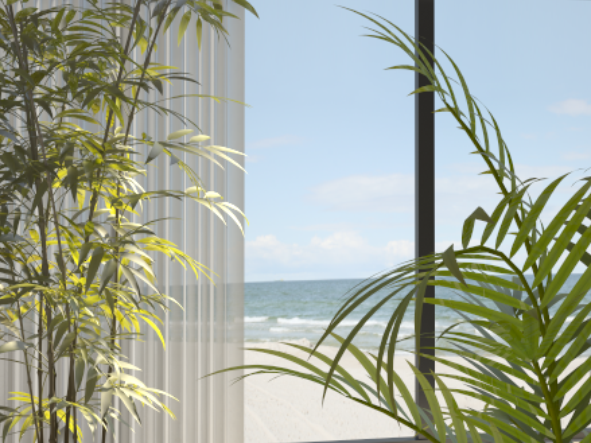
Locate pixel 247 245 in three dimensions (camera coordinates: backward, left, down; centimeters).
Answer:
(-1555, 62, 31)

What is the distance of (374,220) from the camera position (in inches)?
619

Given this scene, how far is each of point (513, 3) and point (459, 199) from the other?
2723 mm

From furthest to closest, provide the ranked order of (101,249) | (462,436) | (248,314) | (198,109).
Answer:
(248,314)
(198,109)
(101,249)
(462,436)

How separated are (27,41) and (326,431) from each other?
1380cm

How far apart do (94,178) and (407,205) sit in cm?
1347

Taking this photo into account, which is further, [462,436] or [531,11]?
[531,11]

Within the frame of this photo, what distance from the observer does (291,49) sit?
15595 millimetres

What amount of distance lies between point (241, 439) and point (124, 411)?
1.63ft

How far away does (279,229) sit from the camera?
15.6m

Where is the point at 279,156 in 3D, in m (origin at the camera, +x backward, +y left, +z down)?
(-15.58, 0.21, -0.85)

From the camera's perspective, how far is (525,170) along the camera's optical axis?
51.5 ft

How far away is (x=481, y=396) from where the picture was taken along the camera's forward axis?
1376mm

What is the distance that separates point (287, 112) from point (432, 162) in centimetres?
1039

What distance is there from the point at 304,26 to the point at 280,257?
305 centimetres

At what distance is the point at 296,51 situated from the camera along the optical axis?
614 inches

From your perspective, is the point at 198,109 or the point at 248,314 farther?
the point at 248,314

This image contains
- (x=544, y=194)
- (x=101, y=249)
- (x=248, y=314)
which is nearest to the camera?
(x=544, y=194)

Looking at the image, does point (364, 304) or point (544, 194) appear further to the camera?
point (364, 304)

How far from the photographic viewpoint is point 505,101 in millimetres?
15704

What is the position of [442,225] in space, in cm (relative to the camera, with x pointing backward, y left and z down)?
(-1574, -195, 5)

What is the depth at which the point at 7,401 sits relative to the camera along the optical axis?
4888mm

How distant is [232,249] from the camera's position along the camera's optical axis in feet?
16.5
